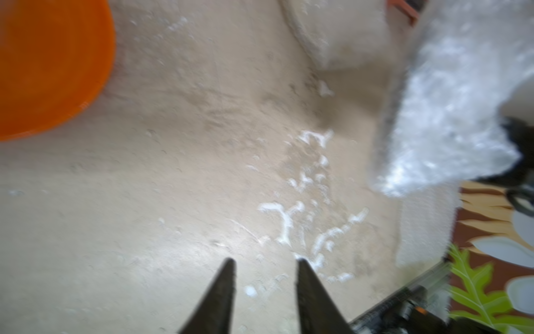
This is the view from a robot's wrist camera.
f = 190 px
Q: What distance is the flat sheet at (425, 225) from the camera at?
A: 18.4 in
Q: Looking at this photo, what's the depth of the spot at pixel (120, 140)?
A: 6.2 in
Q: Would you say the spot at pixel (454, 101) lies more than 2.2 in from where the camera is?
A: yes
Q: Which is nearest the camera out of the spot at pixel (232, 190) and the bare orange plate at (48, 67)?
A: the bare orange plate at (48, 67)
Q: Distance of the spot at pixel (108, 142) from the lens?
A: 6.0 in
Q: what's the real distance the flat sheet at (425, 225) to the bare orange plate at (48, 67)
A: 26.7 in
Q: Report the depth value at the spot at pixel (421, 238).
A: 18.2 in
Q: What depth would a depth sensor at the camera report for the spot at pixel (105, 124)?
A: 6.0 in
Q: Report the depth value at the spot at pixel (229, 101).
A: 7.9 in
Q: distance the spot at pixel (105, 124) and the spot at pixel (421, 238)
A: 25.0 in
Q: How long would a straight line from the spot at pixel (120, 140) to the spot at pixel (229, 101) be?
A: 4.1 in
